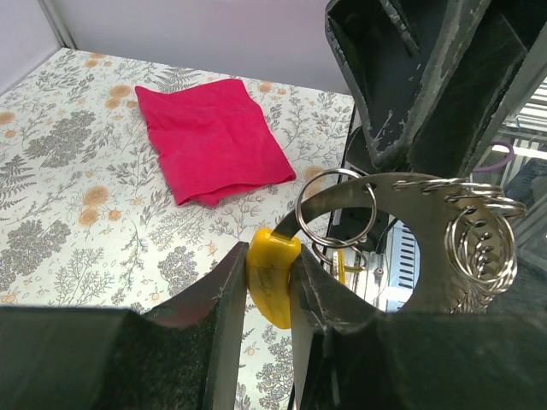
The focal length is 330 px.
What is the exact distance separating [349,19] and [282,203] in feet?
1.293

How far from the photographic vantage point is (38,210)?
50.7cm

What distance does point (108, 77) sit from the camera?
717 mm

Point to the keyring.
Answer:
[337,172]

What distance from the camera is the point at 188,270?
1.485ft

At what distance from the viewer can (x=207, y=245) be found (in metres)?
0.476

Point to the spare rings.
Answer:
[483, 243]

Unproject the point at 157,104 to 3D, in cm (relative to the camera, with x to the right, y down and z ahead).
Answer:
(-21.8, -19.4, 61.2)

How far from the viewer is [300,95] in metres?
0.686

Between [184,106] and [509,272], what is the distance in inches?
23.82

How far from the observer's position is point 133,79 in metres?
0.712

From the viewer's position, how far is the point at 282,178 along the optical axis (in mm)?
539

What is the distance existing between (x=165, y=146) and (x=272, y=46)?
333 mm

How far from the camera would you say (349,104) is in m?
0.669

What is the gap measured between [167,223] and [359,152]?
0.960ft

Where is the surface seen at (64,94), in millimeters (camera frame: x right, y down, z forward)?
(-437, -238, 680)

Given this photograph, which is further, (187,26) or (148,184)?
(187,26)

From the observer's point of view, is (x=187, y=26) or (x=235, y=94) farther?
(x=187, y=26)
